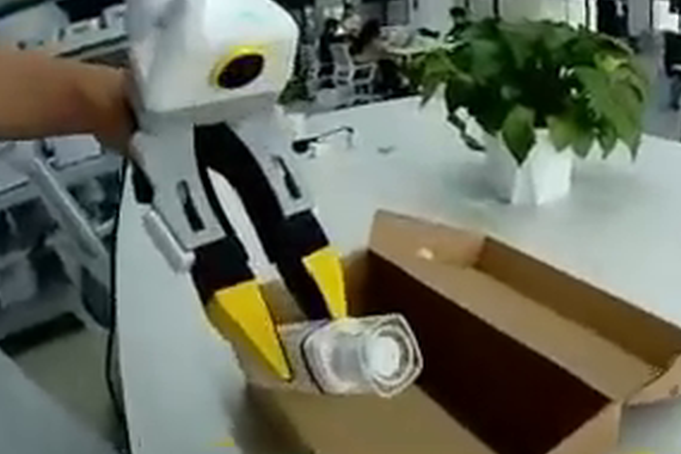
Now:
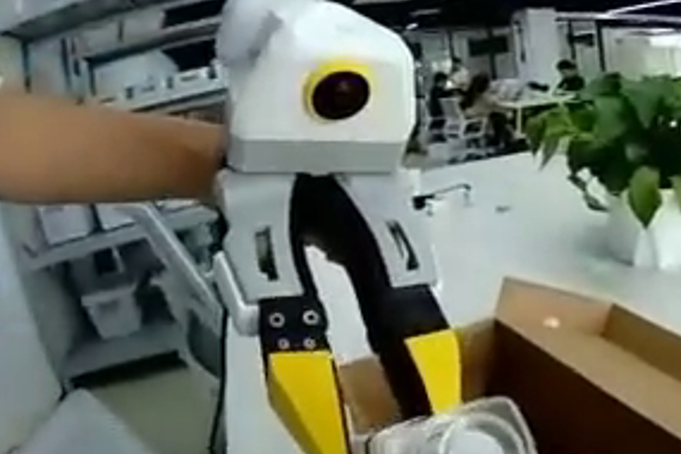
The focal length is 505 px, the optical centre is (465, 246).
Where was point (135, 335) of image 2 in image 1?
[32, 299]
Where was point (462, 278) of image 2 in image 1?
[339, 211]
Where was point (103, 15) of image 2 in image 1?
out of view
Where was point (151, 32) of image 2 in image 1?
out of view
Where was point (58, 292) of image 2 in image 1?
out of view
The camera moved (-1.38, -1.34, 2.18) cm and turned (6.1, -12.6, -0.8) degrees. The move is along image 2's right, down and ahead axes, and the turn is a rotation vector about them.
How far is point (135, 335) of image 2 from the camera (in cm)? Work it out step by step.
Match in image 1: (32, 299)
Lens distortion: too large to triangulate
Depth: about 213.6 cm
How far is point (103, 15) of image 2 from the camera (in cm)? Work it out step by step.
Match in image 1: out of view, so can't triangulate
Depth: about 191.1 cm
